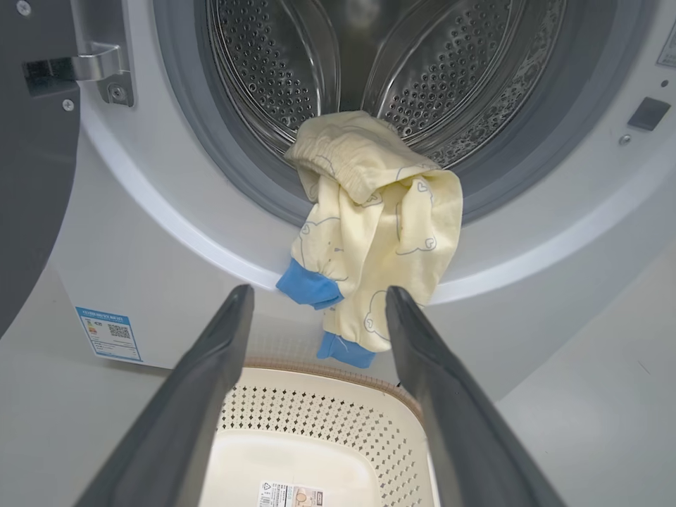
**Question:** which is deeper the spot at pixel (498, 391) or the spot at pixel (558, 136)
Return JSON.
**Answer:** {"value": "spot at pixel (498, 391)"}

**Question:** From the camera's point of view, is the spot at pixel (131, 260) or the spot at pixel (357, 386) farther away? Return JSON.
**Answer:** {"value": "spot at pixel (357, 386)"}

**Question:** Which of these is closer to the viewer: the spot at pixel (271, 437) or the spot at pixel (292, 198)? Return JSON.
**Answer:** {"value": "spot at pixel (292, 198)"}

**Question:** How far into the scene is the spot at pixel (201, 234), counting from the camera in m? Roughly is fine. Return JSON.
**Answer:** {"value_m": 0.33}

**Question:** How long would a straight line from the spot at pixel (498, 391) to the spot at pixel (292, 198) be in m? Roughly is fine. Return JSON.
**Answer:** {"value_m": 0.42}

